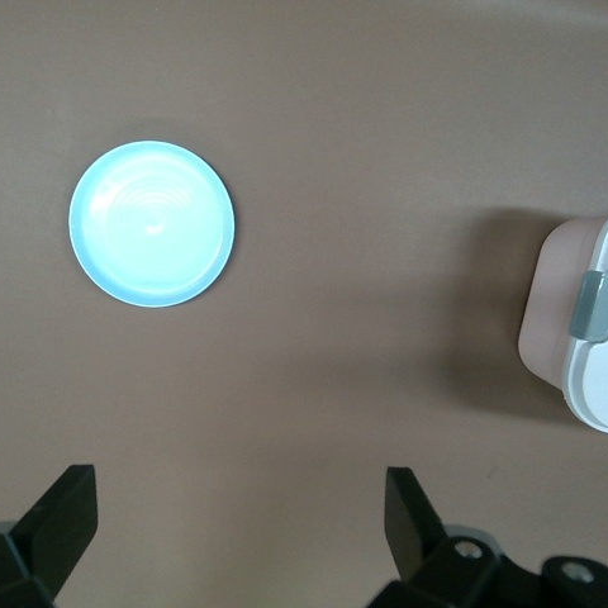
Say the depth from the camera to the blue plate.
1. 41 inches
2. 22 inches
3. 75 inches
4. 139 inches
2
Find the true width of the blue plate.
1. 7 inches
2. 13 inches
1
